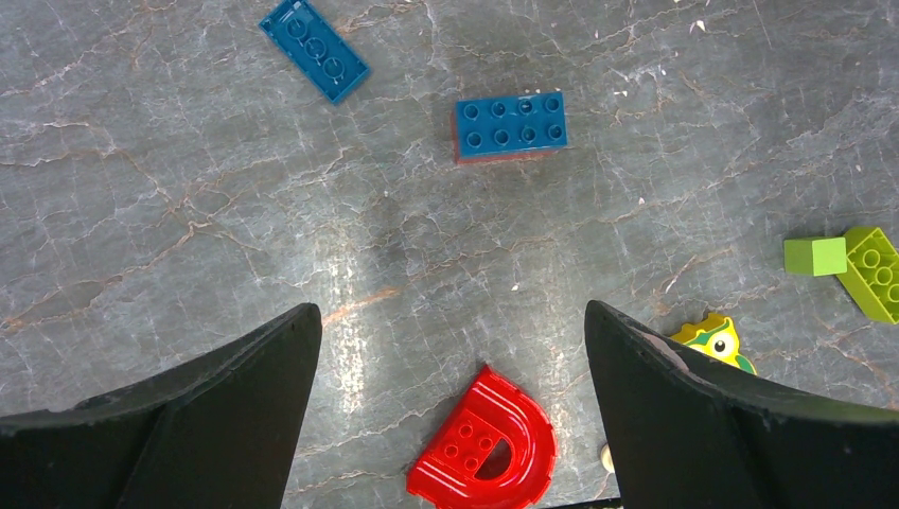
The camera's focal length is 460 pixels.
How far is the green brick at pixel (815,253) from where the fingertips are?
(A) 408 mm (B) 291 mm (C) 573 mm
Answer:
B
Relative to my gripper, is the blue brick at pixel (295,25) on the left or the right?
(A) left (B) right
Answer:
A
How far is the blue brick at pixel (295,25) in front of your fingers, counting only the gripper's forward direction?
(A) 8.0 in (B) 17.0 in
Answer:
A
